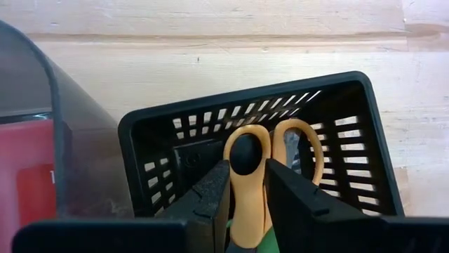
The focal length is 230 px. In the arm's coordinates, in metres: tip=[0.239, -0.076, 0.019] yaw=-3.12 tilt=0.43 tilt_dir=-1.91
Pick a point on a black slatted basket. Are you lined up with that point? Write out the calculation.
Black slatted basket: at (173, 134)
Spot straight below the gripper: (239, 164)
Gap right in the image ≈ -0.036 m
Gap up in the image ≈ 0.017 m
Image right, in the arm's axes = (cos(yaw), sin(yaw)) = (cos(-3.12), sin(-3.12)) = (-1.000, -0.022)
Image up, in the arm's axes = (-sin(yaw), cos(yaw)) = (0.022, -1.000)
Move = gap right * image right + gap up * image up = -0.036 * (-1.000, -0.022) + 0.017 * (0.022, -1.000) = (0.036, -0.016) m
Goal = tip + move = (0.239, -0.076) + (0.036, -0.016) = (0.275, -0.092) m
Length of the move = sqrt(0.036^2 + (-0.016)^2) = 0.039 m
Lined up (within 0.02 m)? 0.039 >= 0.02, so no
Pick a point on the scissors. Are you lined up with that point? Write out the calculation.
Scissors: at (251, 225)
Spot straight below the gripper: (239, 164)
Gap right in the image ≈ 0.003 m
Gap up in the image ≈ -0.029 m
Image right, in the arm's axes = (cos(yaw), sin(yaw)) = (cos(-3.12), sin(-3.12)) = (-1.000, -0.022)
Image up, in the arm's axes = (-sin(yaw), cos(yaw)) = (0.022, -1.000)
Move = gap right * image right + gap up * image up = 0.003 * (-1.000, -0.022) + (-0.029) * (0.022, -1.000) = (-0.004, 0.029) m
Goal = tip + move = (0.239, -0.076) + (-0.004, 0.029) = (0.235, -0.047) m
Length of the move = sqrt((-0.004)^2 + 0.029^2) = 0.029 m
Lined up (within 0.02 m)? 0.029 >= 0.02, so no
